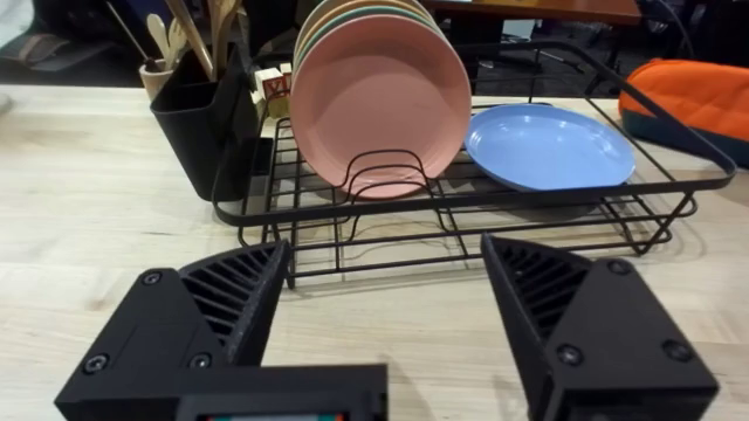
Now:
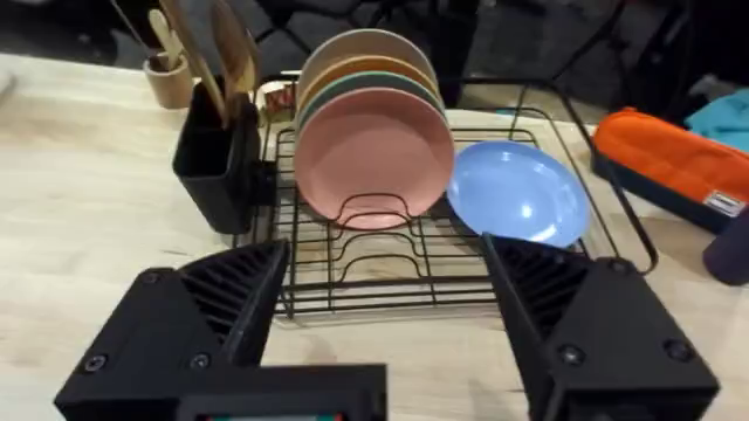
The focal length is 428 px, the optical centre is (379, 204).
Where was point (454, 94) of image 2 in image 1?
hidden
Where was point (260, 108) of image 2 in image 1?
[258, 100]
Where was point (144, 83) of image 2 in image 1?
[142, 97]
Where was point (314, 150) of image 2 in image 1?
[312, 102]
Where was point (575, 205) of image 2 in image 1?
[615, 153]
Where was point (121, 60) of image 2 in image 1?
hidden
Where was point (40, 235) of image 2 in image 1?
[10, 227]
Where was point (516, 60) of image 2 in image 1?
hidden
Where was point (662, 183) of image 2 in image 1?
[710, 130]
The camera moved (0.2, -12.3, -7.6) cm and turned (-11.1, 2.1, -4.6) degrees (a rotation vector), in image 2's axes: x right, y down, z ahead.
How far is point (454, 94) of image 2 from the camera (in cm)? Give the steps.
In image 1: hidden, so can't triangulate
Depth ≈ 183.4 cm
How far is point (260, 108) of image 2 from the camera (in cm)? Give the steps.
In image 1: (258, 100)
Lens distortion: small
With the camera's turn undone = (258, 100) rotated by (11.1, -2.1, 4.6) degrees = (244, -6)
Shift in y = -6 − 108 = -114 px
Pixels from centre = -6 − 204 = -210 px
Depth = (focal length × move down − pixels from centre × move ahead) ÷ shift = (428 × (-12.3) − (-210) × (-7.6)) ÷ (-114) = (-5264.4 − 1596) ÷ (-114) = -6860.4 ÷ (-114) = 60.2 cm
